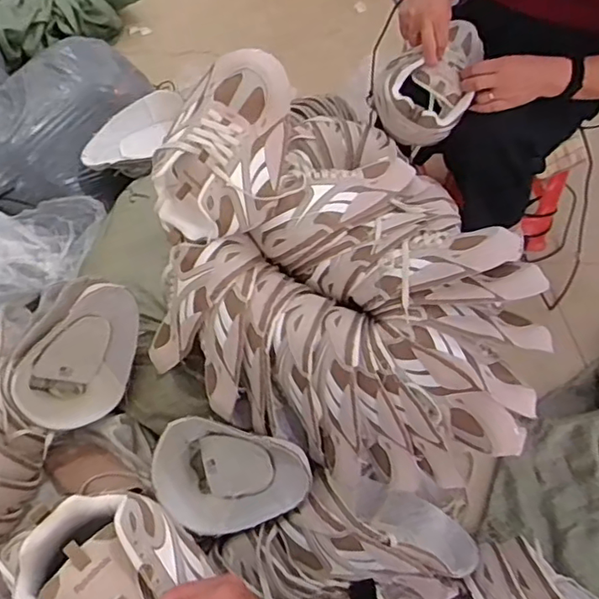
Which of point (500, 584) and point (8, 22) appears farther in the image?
point (8, 22)

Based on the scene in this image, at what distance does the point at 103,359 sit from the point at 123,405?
0.081m

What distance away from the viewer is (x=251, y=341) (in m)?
0.724

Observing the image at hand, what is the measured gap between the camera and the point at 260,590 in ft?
2.293

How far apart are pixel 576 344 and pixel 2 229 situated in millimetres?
1156

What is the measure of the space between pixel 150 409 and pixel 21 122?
0.718 metres

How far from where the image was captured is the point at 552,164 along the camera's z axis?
3.931 ft

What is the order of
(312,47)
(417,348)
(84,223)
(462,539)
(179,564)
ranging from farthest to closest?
(312,47) → (84,223) → (462,539) → (417,348) → (179,564)

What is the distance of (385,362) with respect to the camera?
69.7cm

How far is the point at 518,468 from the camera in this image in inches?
38.32

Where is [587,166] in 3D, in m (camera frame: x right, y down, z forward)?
(0.582, -0.269, 1.153)

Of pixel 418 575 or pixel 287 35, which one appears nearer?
pixel 418 575

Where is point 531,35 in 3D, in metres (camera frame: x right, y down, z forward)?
(0.430, -0.491, 1.051)

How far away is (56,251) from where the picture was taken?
103.1cm

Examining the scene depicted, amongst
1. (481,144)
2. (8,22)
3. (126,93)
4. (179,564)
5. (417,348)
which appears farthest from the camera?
(8,22)

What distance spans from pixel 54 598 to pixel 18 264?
27.82 inches

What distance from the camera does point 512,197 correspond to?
99.7cm

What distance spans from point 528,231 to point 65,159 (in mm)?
1014

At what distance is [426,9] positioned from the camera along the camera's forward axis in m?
0.857

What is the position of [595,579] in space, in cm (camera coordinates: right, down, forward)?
(42.6, 40.3, 83.8)

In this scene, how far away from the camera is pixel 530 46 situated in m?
1.071

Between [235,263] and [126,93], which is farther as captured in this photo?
[126,93]

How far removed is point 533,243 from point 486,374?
29.90 inches
